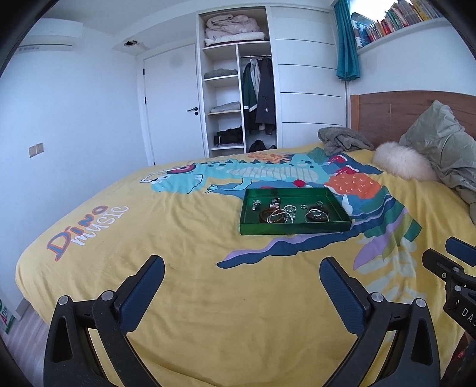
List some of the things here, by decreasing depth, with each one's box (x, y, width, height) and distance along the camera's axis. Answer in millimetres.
- gray folded cloth: [210, 102, 31, 11], 1731 mm
- hanging jacket: [242, 63, 15, 69], 1636 mm
- hanging jacket: [255, 57, 21, 68], 1591 mm
- gray folded cloth: [204, 68, 34, 11], 1502 mm
- gray folded cloth: [318, 127, 56, 29], 926 mm
- green tray: [239, 188, 113, 47], 589 mm

